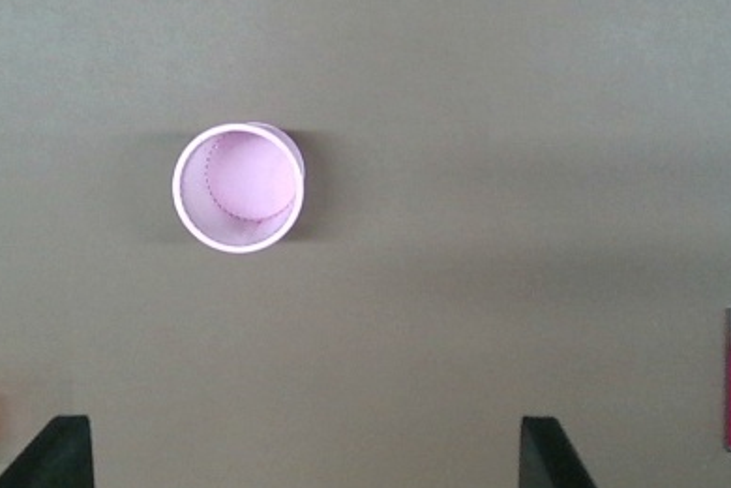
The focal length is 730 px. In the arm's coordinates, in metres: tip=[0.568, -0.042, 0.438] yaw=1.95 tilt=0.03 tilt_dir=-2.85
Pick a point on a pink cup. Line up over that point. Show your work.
Pink cup: at (240, 175)
Spot straight below the gripper: (339, 230)
Offset right in the picture ≈ -0.079 m
Offset up in the picture ≈ 0.048 m
Picture right, in the arm's axes = (cos(yaw), sin(yaw)) = (cos(1.95), sin(1.95)) = (-0.370, 0.929)
Picture up, in the arm's axes = (-sin(yaw), cos(yaw)) = (-0.929, -0.370)
Move = offset right × picture right + offset up × picture up = -0.079 × (-0.370, 0.929) + 0.048 × (-0.929, -0.370) = (-0.015, -0.091) m
Goal = tip + move = (0.568, -0.042) + (-0.015, -0.091) = (0.553, -0.133) m
Distance to move = √((-0.015)² + (-0.091)²) = 0.092 m
Lined up to begin with (within 0.02 m)? 0.092 ≥ 0.02, so no
